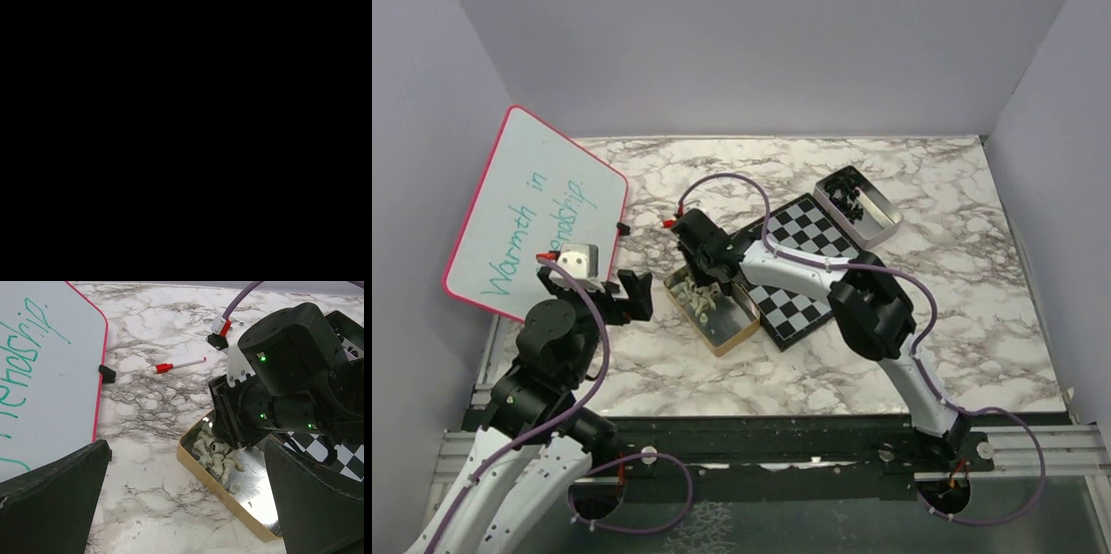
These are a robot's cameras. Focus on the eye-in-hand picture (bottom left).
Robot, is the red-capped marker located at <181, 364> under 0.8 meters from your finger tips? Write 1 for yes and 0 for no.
1
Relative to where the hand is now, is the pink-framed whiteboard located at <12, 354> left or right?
Left.
